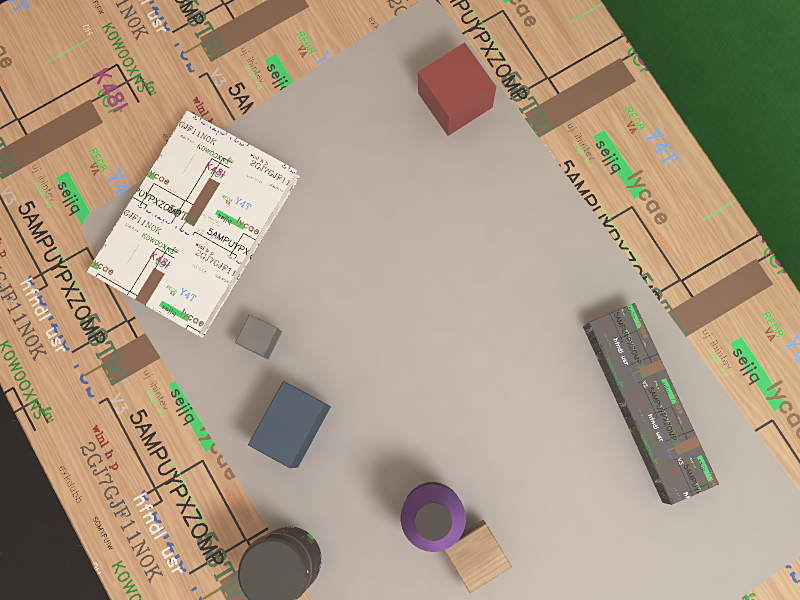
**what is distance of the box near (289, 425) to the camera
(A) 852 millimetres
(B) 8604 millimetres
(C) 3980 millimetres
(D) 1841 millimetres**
A

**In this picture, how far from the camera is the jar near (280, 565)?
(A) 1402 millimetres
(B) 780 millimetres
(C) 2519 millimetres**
B

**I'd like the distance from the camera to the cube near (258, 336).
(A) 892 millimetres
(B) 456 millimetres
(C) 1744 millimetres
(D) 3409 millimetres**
A

